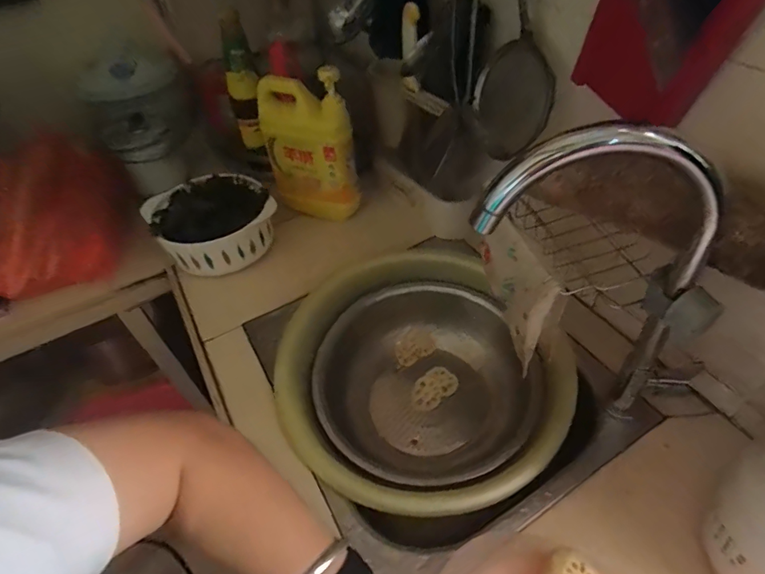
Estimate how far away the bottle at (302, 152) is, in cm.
71.2
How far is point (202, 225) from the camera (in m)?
0.666
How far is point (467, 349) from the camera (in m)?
0.581
